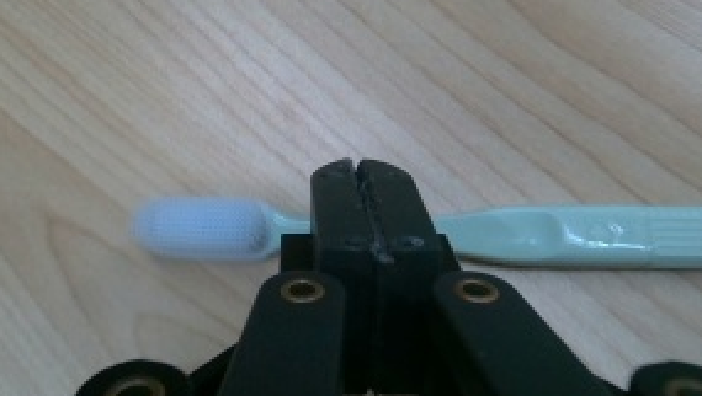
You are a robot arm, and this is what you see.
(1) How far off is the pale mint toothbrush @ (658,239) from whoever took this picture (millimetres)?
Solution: 109 mm, roughly.
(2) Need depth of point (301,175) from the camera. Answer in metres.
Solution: Approximately 0.119 m.
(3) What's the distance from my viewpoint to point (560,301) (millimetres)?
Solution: It's about 112 mm away.
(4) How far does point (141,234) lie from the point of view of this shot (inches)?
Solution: Its depth is about 4.4 in.
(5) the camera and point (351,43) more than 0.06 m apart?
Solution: Yep
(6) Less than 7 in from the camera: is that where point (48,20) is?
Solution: Yep
